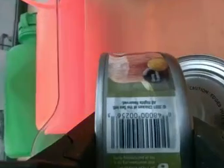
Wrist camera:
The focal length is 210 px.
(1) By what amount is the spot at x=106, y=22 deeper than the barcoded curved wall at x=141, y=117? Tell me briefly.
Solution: by 117 mm
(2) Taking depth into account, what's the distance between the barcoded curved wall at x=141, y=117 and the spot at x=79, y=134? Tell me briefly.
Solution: ~22 mm
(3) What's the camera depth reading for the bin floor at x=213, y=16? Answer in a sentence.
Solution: The depth is 165 mm.
